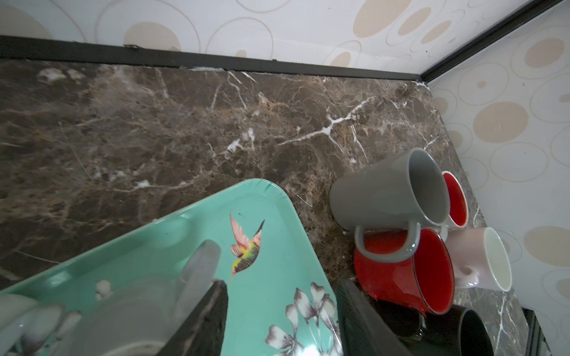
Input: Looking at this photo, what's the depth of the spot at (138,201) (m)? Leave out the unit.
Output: 0.175
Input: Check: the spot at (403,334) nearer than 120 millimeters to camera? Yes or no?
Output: No.
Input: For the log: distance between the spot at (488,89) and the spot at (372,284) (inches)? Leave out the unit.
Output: 26.1
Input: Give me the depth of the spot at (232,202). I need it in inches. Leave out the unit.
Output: 8.4
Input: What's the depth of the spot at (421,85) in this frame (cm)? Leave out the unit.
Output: 57.6
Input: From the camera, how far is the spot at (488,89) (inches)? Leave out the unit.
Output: 22.0
